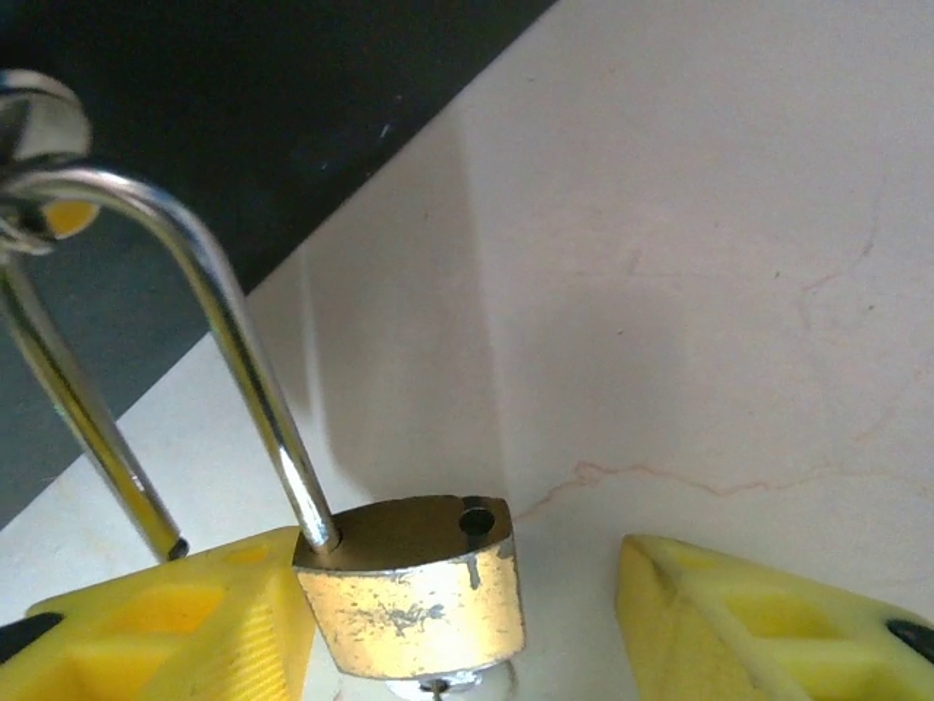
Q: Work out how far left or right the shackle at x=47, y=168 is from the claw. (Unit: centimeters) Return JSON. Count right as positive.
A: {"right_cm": -3.8}
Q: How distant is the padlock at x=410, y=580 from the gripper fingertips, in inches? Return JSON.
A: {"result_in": 0.9}
